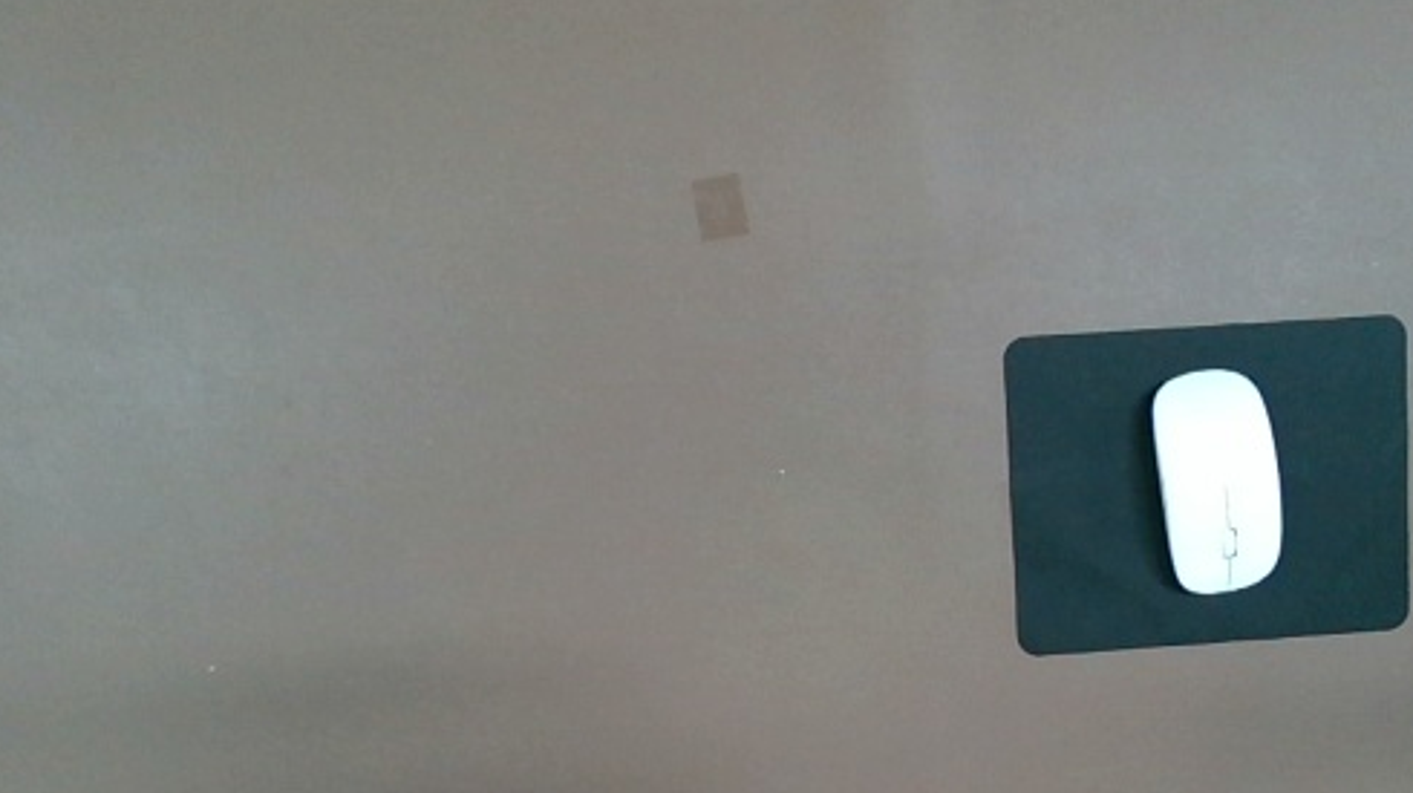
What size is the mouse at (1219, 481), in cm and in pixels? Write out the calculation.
Real span ≈ 11.1 cm
Edge pixels: (1204, 369), (1235, 589)
Span in the image = √((1235 - 1204)² + (589 - 369)²) = 222 px
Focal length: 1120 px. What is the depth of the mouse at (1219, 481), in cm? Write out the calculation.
Depth = focal length · real span / span in the image = 1120 · 11.1 / 222 = 56.0 cm
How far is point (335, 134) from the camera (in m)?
0.526
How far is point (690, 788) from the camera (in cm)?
57.3
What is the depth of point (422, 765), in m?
0.567
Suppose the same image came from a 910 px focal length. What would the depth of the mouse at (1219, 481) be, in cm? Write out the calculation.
Depth = focal length · real span / span in the image = 910 · 11.1 / 222 = 45.5 cm
